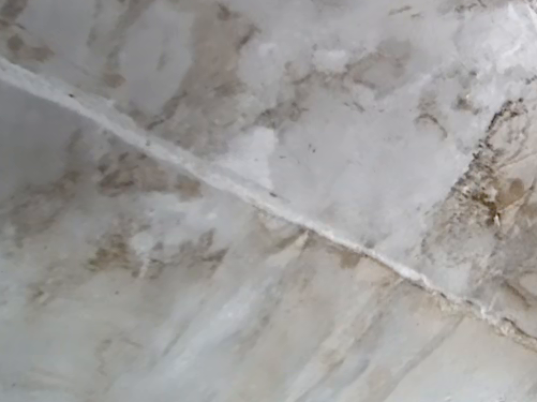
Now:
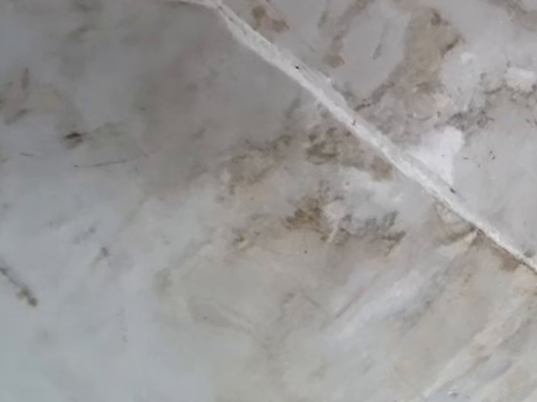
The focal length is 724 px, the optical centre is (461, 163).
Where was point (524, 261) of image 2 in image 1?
[365, 252]
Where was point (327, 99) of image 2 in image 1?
[112, 123]
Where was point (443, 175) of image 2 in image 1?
[259, 180]
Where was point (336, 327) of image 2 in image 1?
[164, 364]
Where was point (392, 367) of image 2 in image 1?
[236, 392]
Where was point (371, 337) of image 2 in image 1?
[206, 366]
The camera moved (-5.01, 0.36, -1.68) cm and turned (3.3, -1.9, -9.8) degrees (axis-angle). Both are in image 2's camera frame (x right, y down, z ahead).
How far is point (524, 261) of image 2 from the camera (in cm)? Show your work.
In image 1: (365, 252)
Lens distortion: small, but non-square pixels can throw off triangulation
Depth by eye ≈ 25.0 cm
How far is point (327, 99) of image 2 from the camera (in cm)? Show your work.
In image 1: (112, 123)
Lens distortion: small
Without the rotation = (112, 123) rotated by (-3.3, 1.9, 9.8) degrees = (150, 109)
Disparity in x = 150 − 327 = -177 px
Pixels from centre = 150 − 461 = -311 px
Depth = (focal length × move right − pixels from centre × move ahead) ÷ disparity = (724 × (-5.01) − (-311) × (-1.68)) ÷ (-177) = (-3627.24 − 522.48) ÷ (-177) = -4149.72 ÷ (-177) = 23.4 cm
